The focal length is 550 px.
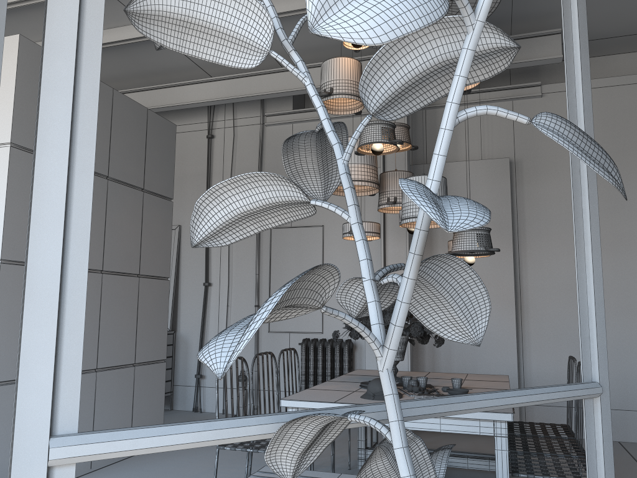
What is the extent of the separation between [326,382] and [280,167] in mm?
3890

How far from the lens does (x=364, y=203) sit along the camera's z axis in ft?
21.6

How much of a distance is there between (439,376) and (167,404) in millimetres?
4314

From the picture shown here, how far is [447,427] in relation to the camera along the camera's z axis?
284cm

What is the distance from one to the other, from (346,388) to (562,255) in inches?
140

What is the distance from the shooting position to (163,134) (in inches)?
222

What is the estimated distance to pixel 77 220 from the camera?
0.49 meters

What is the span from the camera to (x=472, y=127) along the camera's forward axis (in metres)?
6.48

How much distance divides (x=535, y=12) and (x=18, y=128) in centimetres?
491

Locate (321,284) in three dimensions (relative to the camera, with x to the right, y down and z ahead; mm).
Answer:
(2, 27, 326)

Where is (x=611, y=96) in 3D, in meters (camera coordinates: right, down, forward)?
(3.21, -1.56, 6.05)

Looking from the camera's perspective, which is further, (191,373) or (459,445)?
(191,373)

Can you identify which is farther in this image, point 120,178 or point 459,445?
point 459,445

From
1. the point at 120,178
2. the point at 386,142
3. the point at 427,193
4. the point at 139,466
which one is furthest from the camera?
the point at 120,178

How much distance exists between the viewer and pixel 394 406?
14.3 inches

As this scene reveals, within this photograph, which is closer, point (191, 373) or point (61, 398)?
point (61, 398)

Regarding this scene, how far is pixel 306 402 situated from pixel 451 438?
127 inches

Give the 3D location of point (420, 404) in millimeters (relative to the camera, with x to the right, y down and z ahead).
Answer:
(122, 198, 660)

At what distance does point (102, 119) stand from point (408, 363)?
3740 millimetres

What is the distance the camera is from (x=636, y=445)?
17.8 ft

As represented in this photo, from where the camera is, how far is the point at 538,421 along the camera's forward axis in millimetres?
5862

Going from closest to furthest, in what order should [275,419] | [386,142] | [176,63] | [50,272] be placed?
[50,272], [275,419], [386,142], [176,63]

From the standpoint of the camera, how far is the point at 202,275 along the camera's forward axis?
24.1 ft
